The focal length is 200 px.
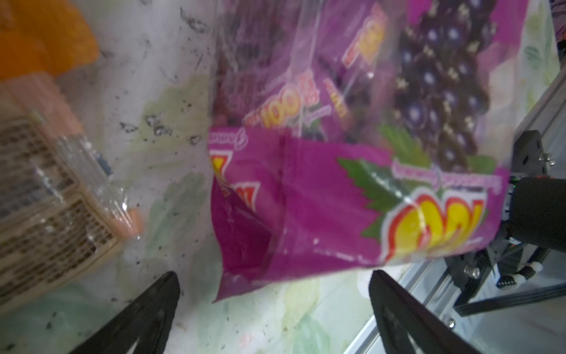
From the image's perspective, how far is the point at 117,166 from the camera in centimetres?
9.0

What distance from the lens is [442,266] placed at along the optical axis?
19.1cm

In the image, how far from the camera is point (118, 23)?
8.8cm

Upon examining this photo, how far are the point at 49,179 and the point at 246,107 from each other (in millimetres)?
76

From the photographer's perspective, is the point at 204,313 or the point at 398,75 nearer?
the point at 398,75

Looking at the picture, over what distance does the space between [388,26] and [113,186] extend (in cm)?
12.4

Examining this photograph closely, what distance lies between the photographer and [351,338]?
0.148 m

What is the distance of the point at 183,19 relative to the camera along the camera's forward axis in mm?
98

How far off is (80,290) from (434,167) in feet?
0.491

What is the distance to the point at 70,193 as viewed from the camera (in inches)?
2.94

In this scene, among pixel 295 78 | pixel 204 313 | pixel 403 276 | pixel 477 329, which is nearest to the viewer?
pixel 295 78

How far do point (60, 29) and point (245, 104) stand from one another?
7.3cm

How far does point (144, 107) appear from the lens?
9.3 centimetres

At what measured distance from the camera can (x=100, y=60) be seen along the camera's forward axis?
0.284ft

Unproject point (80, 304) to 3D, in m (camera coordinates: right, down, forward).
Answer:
(-0.086, 0.055, 0.088)

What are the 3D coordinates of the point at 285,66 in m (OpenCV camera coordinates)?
(0.003, -0.029, 0.059)

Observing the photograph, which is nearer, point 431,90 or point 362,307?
point 431,90

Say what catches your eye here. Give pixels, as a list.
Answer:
- purple grape packet (337, 183)
